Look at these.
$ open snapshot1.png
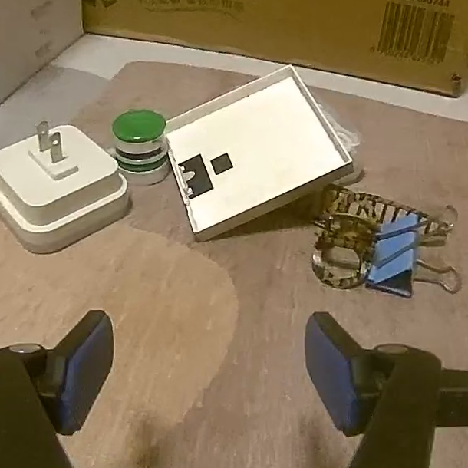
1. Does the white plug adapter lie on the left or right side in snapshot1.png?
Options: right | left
left
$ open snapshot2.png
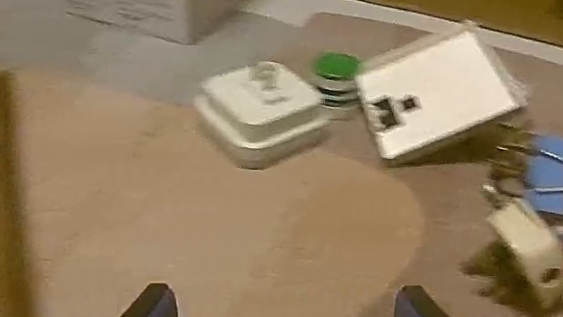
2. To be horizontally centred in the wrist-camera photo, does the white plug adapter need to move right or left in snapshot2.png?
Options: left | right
left
